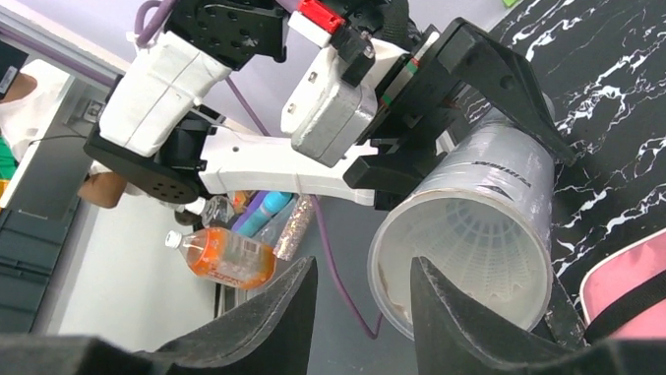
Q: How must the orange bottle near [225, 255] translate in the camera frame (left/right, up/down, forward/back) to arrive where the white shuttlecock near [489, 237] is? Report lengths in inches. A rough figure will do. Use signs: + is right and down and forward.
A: (12, -3, -23)
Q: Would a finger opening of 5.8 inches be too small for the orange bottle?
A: No
